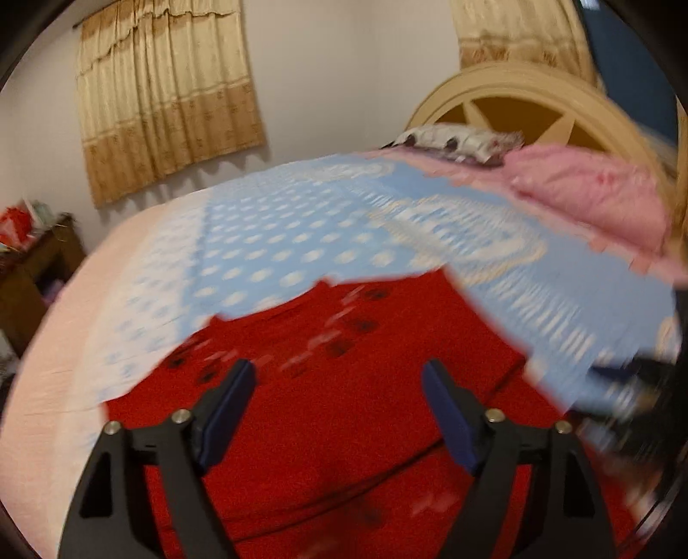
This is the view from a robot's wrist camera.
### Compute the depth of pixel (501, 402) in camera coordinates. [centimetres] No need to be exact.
I'd say 18 centimetres.

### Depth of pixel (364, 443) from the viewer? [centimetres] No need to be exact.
18 centimetres from the camera.

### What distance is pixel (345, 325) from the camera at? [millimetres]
The depth is 294 millimetres.

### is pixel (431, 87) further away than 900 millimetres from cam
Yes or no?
yes

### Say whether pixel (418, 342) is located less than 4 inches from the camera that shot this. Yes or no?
no

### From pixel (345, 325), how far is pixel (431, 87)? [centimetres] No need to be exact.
170 centimetres

